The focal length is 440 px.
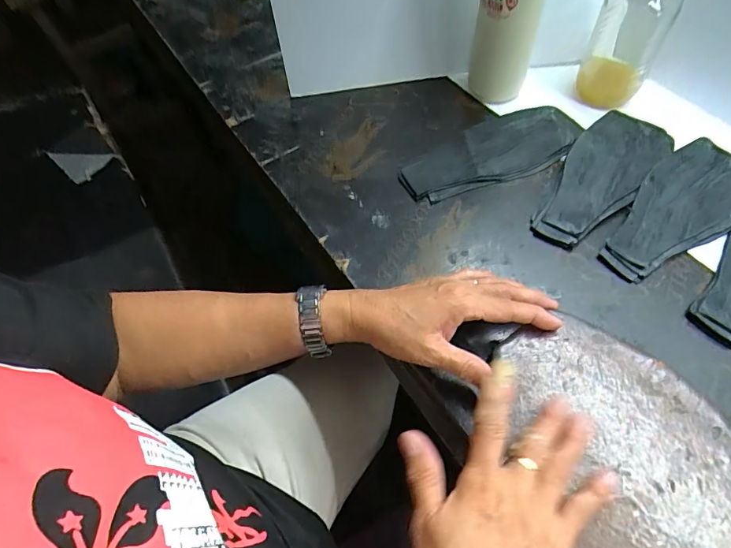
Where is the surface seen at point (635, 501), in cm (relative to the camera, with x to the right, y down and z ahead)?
(18.0, 15.2, 28.0)

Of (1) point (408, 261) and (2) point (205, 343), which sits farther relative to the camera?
(1) point (408, 261)

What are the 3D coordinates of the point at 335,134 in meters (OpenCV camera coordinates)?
(-0.035, -0.162, 0.534)

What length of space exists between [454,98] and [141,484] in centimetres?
50.4

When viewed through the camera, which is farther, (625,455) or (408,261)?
(408,261)

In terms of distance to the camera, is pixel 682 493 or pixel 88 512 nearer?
pixel 88 512

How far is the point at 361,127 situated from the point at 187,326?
30.1cm

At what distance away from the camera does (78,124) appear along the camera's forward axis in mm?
1069

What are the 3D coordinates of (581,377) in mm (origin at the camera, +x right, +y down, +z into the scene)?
(166, 80, 329)

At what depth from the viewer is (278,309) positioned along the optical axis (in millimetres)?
353

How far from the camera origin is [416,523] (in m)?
0.260

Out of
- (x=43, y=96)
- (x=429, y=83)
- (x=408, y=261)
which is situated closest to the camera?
(x=408, y=261)

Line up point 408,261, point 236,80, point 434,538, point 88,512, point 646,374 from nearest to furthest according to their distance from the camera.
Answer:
point 88,512
point 434,538
point 646,374
point 408,261
point 236,80

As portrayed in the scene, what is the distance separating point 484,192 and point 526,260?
90 mm

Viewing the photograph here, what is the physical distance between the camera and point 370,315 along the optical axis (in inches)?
13.30

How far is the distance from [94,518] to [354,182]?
0.374 meters

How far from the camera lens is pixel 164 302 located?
0.352 meters

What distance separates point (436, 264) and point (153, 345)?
252 mm

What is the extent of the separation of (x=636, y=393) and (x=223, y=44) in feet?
2.479

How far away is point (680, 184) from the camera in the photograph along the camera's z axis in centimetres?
43.1

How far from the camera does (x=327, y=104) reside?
1.858 ft

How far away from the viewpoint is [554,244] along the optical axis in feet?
1.360

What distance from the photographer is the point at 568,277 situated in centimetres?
39.8
